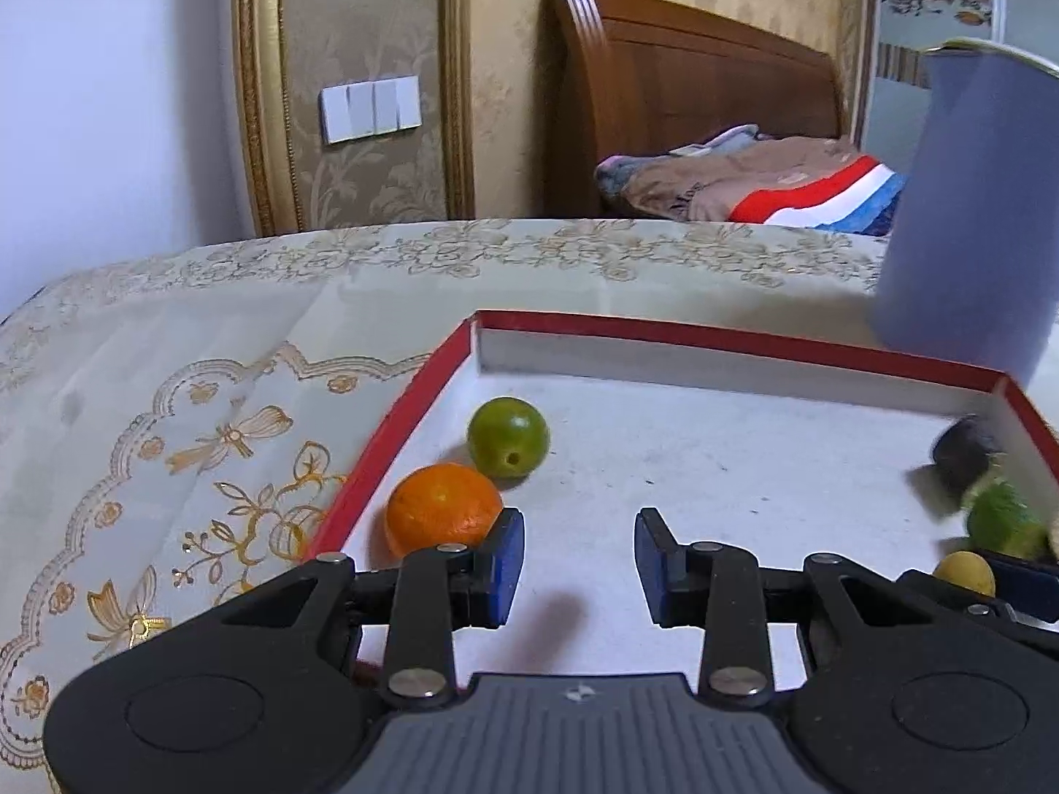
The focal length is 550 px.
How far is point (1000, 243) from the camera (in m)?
0.259
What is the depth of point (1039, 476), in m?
0.210
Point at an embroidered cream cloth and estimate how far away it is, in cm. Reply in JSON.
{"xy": [188, 407], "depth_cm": 26.1}
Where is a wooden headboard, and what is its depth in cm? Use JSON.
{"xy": [647, 74], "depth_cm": 109.7}
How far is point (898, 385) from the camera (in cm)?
26.8
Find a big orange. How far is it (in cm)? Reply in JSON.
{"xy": [439, 503], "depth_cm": 17.4}
